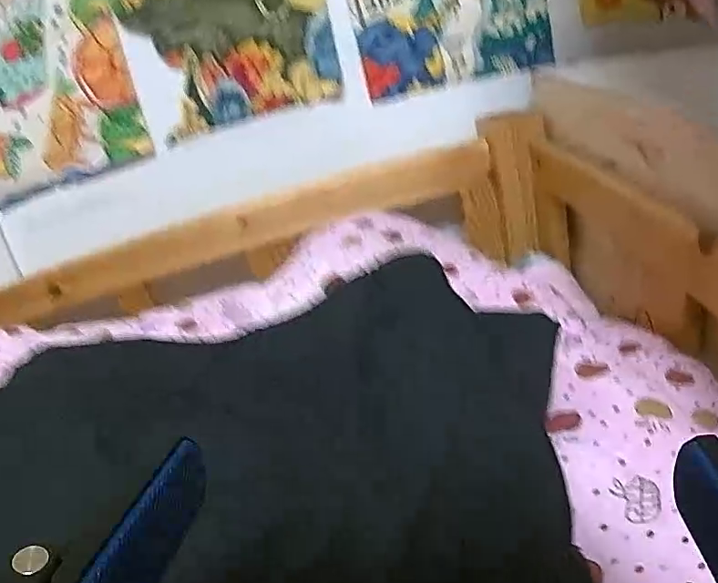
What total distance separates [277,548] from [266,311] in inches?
10.93

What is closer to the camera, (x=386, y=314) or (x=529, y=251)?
(x=386, y=314)

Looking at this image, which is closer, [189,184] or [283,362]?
[283,362]

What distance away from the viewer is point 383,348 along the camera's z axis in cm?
23.1

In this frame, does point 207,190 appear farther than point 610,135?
Yes

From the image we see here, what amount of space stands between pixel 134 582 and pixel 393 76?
0.649m

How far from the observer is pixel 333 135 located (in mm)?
672

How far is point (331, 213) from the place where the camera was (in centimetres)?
65.1

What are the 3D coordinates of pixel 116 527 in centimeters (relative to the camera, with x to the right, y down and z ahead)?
(-4.1, 3.8, 8.1)

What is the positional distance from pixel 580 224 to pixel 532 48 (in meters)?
0.245

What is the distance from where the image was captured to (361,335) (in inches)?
9.49

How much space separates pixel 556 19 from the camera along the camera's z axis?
62.4 centimetres

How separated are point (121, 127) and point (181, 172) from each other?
0.324 feet

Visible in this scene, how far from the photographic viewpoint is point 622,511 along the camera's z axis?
0.670 ft

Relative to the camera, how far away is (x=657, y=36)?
638mm

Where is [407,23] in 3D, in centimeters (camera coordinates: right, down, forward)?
(5.1, -32.0, 61.6)

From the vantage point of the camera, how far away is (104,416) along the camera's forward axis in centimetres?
23.9
